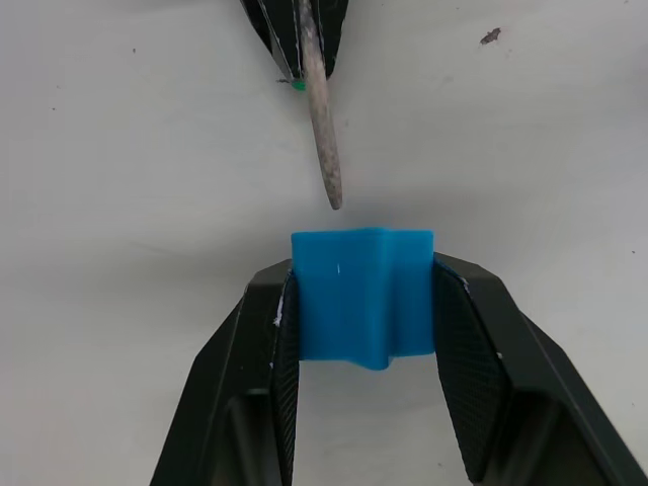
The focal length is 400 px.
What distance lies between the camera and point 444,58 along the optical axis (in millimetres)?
115

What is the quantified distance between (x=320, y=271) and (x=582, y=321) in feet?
0.258

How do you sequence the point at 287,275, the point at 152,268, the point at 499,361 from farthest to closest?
1. the point at 152,268
2. the point at 287,275
3. the point at 499,361

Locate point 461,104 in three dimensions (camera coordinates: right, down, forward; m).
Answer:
(0.040, -0.039, 0.114)

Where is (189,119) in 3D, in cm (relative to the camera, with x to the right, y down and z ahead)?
(-3.7, -3.3, 10.9)

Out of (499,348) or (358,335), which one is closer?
(499,348)

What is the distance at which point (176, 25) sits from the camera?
11.1 cm

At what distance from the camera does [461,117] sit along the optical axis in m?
0.114

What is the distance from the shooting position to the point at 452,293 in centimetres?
7.8

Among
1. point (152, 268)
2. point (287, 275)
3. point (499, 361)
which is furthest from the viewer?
point (152, 268)

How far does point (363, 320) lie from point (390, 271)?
1.2cm

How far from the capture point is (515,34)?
11.8 cm

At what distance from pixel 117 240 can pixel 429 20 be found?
109 millimetres

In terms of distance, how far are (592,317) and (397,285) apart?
0.065 m

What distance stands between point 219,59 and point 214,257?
0.056 metres

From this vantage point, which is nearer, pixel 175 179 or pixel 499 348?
pixel 499 348

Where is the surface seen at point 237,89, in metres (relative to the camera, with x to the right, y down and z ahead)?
(-0.024, -0.042, 0.110)

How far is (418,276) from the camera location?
0.087 metres

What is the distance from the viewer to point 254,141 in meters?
0.109

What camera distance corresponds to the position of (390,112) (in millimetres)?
112

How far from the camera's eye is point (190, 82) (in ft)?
0.360

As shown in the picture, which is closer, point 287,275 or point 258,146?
point 287,275
